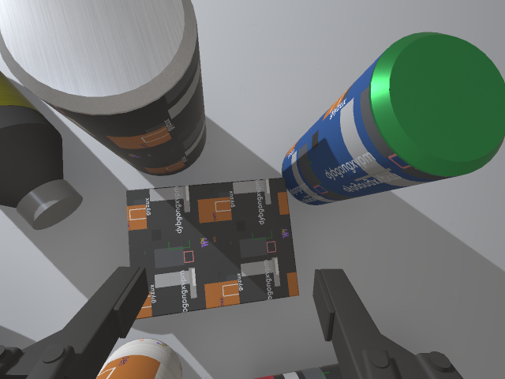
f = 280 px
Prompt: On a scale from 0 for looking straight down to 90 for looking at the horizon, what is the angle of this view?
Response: 11 deg

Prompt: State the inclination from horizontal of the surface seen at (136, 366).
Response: 90 deg

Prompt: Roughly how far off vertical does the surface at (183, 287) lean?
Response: 90 deg

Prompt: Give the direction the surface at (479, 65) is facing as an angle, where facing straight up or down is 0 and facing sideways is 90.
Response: 0 deg

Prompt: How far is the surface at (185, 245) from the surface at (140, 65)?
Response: 4.3 inches

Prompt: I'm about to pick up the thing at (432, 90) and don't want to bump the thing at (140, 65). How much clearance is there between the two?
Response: 2.4 inches

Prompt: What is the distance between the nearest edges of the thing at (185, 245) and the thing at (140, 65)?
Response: 0.5 inches

